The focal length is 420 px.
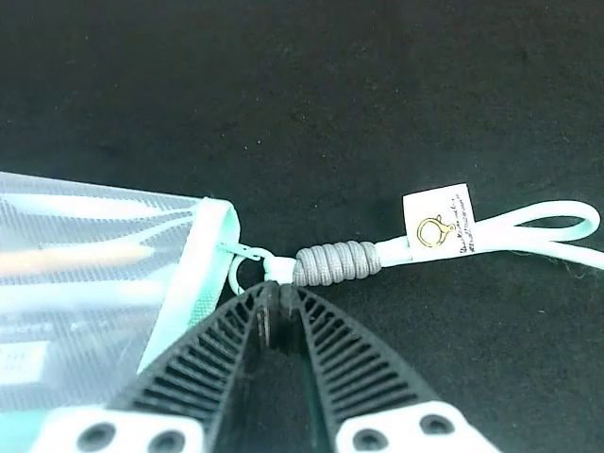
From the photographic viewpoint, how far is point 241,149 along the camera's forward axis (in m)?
0.218

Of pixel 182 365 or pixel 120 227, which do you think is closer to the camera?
pixel 182 365

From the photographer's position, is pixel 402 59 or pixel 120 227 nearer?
pixel 120 227

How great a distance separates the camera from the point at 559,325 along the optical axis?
170 mm

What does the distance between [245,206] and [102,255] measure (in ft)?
0.212

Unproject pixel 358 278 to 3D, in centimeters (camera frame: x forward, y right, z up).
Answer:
(18.2, 1.9, -2.2)

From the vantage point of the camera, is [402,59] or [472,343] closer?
[472,343]

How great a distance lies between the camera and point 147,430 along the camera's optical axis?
72 mm

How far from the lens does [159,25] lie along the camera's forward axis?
0.270 meters

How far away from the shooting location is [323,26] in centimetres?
26.4

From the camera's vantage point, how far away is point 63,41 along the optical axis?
267 mm

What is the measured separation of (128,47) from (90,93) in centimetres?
4.2

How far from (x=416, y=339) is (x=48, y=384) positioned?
0.464 ft

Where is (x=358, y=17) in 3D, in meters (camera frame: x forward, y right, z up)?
(0.267, 0.028, 0.131)

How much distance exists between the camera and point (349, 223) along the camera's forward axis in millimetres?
195

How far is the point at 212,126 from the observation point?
0.226 m

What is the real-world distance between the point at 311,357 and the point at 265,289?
3.5cm
